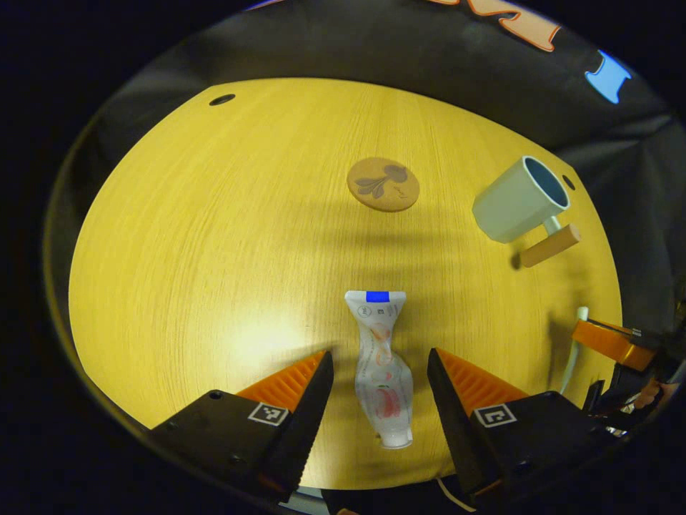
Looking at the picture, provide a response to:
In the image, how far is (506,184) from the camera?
16.9 cm

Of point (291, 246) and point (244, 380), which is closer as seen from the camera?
point (244, 380)

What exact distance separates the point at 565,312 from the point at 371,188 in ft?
1.063

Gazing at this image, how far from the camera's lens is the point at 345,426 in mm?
140

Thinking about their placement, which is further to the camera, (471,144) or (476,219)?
(471,144)

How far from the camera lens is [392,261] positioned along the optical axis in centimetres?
20.5

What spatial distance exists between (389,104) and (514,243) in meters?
0.348

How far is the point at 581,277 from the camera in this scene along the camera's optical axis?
220 millimetres

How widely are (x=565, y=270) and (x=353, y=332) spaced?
1.084 feet

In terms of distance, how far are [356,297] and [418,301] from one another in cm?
6.8

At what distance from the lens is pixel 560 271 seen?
220 mm

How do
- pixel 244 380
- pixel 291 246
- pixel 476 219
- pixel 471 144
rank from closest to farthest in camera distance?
pixel 244 380, pixel 291 246, pixel 476 219, pixel 471 144

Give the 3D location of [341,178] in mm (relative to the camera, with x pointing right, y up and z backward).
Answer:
(-5, 98, -239)

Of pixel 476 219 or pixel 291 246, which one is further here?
pixel 476 219

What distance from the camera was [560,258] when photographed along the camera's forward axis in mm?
229

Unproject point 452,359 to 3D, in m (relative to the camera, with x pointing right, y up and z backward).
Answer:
(0.066, -0.074, -0.119)

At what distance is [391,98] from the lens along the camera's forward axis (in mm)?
342

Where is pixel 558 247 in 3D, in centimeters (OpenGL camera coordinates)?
(19.0, 1.2, -13.7)

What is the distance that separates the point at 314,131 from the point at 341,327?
280 mm

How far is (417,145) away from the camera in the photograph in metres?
0.277

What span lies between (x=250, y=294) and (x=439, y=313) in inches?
6.58

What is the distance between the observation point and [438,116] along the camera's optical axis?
330 millimetres

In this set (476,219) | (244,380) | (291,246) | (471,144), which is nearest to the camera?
(244,380)
